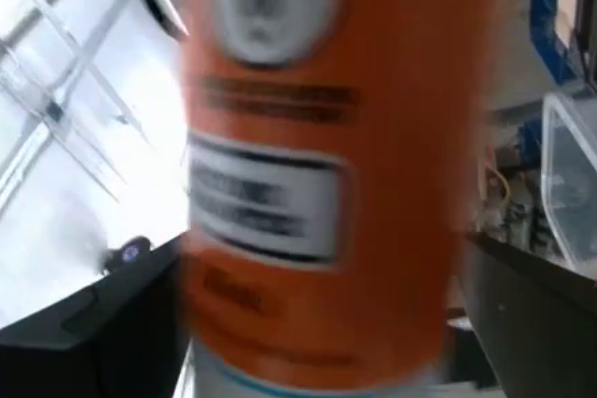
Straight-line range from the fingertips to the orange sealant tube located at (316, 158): 5 centimetres.
